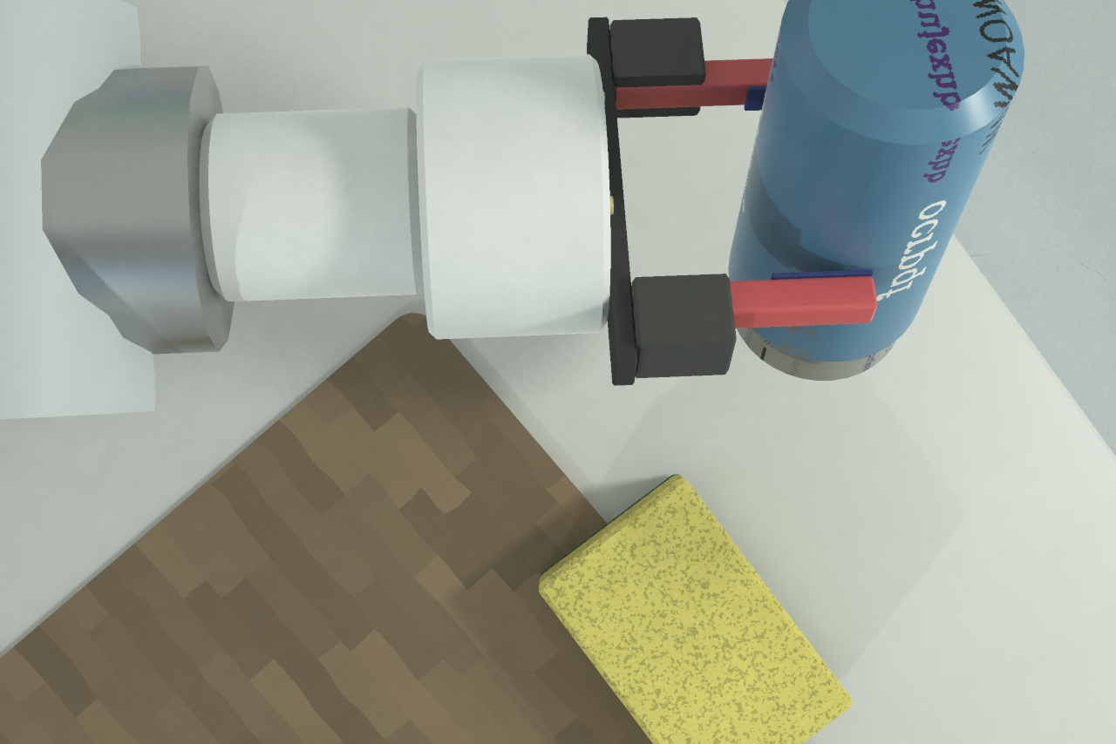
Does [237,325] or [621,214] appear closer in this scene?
[621,214]

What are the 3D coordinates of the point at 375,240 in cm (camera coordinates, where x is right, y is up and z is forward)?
(-4.8, 3.5, 44.2)

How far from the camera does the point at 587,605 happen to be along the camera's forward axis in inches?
23.35

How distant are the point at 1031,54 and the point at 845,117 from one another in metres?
0.969

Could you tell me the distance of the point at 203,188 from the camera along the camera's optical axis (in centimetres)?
43.9

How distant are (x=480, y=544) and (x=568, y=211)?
22.5cm

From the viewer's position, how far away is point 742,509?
62.8 centimetres

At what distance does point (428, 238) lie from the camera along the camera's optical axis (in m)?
0.429

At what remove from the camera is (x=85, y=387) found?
431 mm

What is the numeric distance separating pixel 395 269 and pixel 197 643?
0.237m

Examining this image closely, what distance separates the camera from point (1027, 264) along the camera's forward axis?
1.301 m

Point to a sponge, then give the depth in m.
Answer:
(690, 629), 0.593 m

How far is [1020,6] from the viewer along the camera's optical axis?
1302 mm

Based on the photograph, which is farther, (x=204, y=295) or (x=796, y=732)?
(x=796, y=732)

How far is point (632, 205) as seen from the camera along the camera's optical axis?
0.628 m

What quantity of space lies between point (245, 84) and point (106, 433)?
142 mm

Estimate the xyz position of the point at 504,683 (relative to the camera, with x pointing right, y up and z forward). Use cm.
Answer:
(-2.0, -11.7, 62.5)
